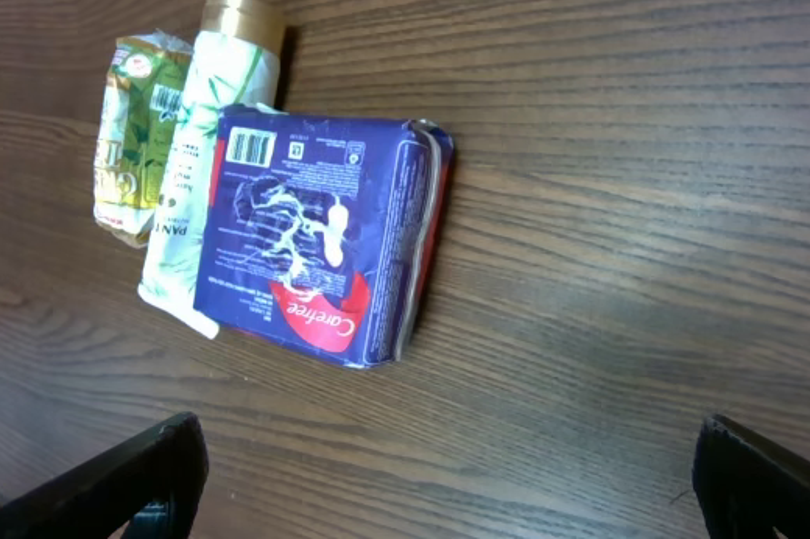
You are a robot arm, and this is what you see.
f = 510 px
In end-effector coordinates, the vertical delta from the gripper's pointing axis to the small barcode near x=253, y=142 is 0.6 inches up.
Lining up the fingers on the green packet near x=148, y=69 means moving them 7.4 inches left and 1.9 inches up.
Taken left-right from the claw, the purple packet near x=329, y=183 is located 2.3 inches left.
Centering the tool tip on the small barcode near x=253, y=142 calls for a sideways translation of 4.1 inches left.
